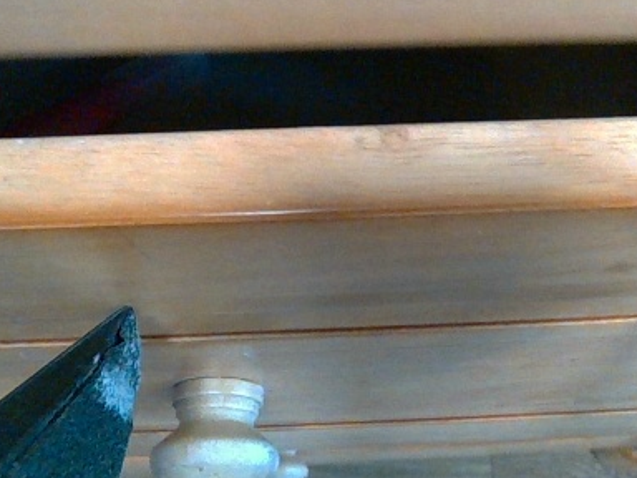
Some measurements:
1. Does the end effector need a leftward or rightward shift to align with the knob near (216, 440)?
Left, that's it.
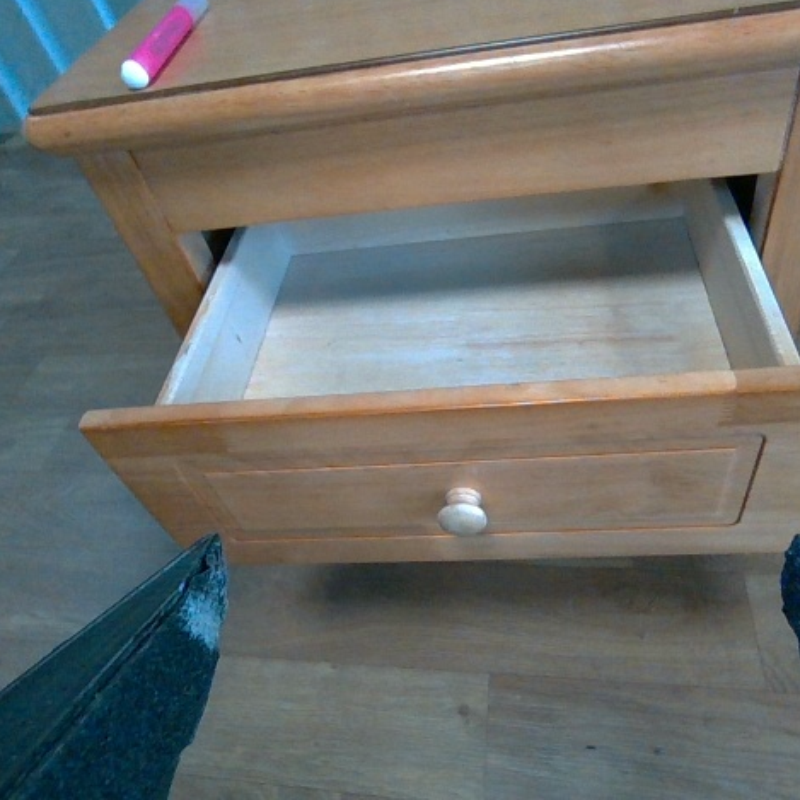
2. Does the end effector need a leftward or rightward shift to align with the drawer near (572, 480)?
Right, that's it.
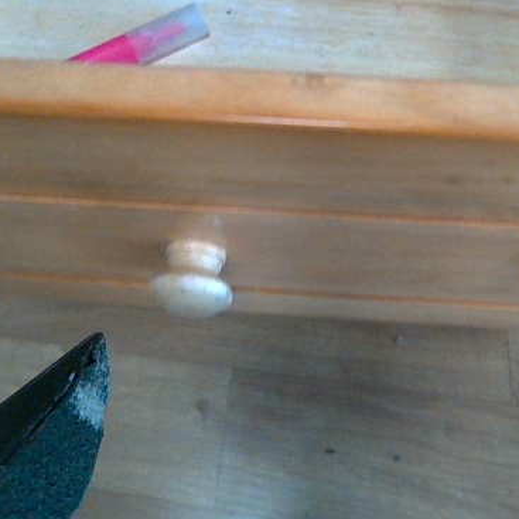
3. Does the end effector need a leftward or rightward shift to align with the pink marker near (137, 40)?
Left, that's it.
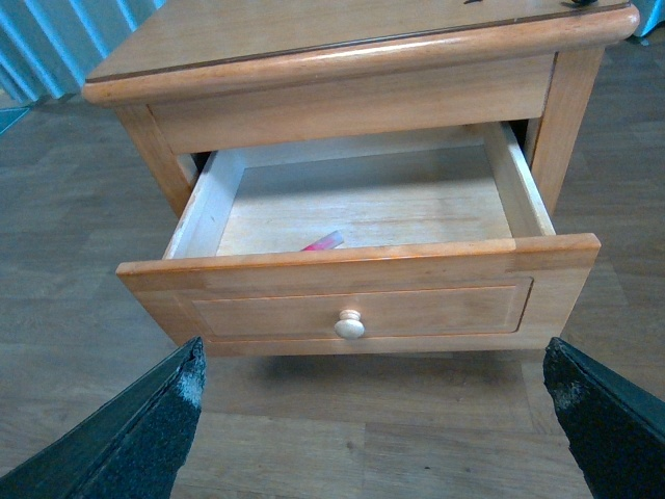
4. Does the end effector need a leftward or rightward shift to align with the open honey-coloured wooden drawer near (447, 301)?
Right, that's it.
